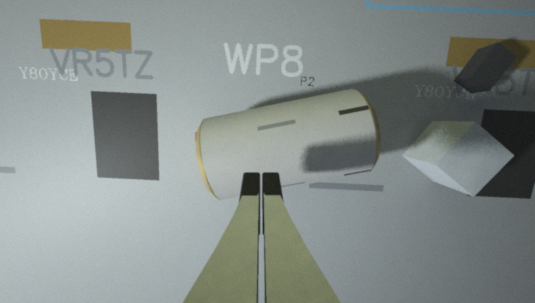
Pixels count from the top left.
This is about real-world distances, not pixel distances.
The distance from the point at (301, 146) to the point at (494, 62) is 7.1 inches.
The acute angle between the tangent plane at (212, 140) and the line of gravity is 60°.
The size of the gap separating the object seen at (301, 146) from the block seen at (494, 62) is 4.0 inches.
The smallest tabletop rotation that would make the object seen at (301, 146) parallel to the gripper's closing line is 11°.
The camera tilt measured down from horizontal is 81°.
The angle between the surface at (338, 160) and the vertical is 68°.
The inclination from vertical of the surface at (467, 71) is 0°.
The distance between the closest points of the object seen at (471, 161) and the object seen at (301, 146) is 1.9 inches.
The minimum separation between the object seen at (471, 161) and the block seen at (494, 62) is 1.5 inches.
